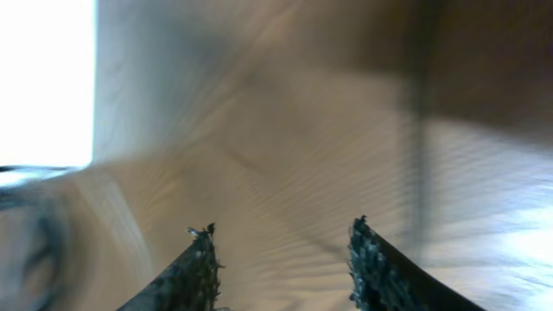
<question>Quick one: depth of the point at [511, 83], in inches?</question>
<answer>4.2 in</answer>
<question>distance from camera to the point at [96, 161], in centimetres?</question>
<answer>77.8 cm</answer>
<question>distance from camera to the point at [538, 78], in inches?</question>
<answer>4.0 in</answer>
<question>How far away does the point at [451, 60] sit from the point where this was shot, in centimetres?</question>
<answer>12.0 cm</answer>
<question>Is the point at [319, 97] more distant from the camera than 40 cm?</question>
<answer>No</answer>
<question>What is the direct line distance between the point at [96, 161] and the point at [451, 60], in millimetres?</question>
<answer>875 mm</answer>
